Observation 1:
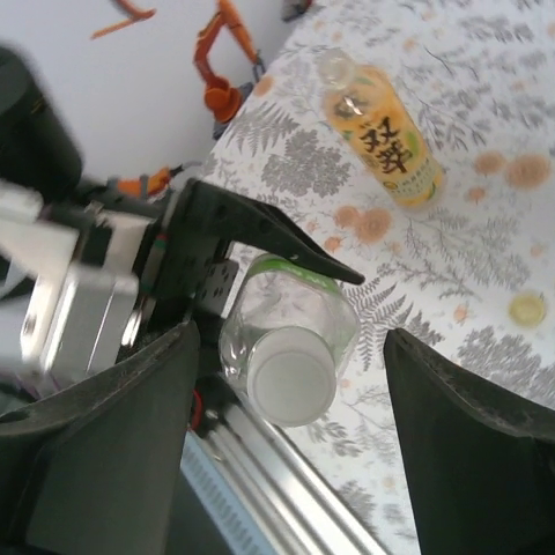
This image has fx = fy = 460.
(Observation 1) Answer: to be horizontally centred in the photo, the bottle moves left.
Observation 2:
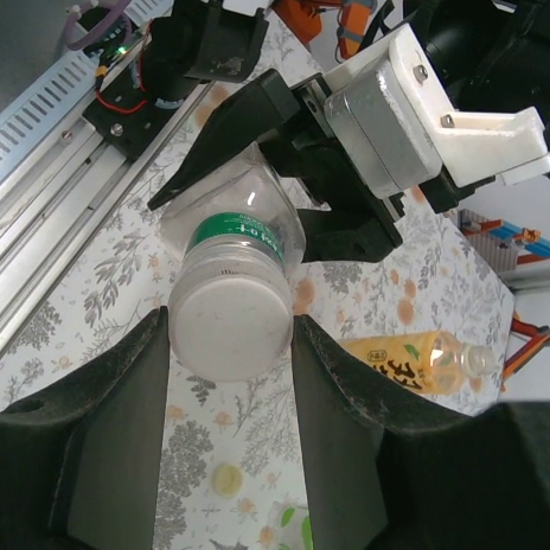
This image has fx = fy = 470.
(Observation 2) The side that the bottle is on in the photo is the right.
